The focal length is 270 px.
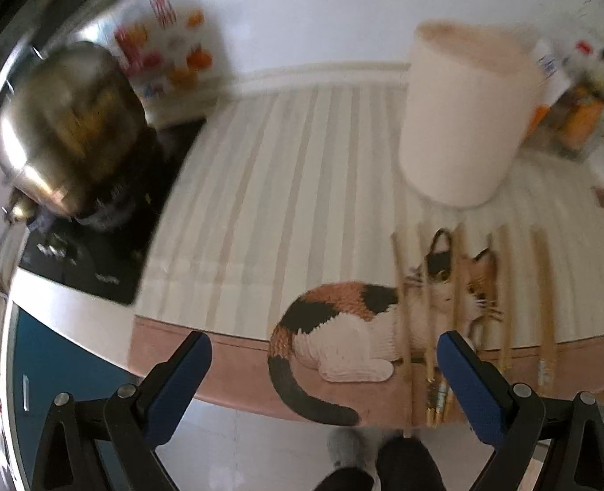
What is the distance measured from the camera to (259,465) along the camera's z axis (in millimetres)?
812

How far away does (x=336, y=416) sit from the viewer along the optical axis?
0.780ft

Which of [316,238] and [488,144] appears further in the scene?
[316,238]

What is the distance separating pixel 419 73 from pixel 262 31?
340 millimetres

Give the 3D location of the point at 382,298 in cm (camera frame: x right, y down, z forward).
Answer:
(8.7, 5.8, 28.2)

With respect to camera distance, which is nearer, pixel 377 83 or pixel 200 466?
pixel 377 83

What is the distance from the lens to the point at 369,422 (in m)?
0.229

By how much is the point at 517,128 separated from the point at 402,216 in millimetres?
179

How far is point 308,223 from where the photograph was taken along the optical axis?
0.339 meters

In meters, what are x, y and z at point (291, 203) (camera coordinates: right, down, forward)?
(-0.015, -0.056, 0.358)

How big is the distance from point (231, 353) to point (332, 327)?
0.121m

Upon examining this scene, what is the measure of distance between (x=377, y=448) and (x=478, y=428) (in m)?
0.992

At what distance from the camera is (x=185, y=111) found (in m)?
0.526

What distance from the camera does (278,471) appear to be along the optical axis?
790mm

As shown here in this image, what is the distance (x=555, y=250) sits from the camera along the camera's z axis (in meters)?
0.252

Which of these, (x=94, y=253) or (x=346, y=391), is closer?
(x=346, y=391)

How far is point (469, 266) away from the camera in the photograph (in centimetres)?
27.6
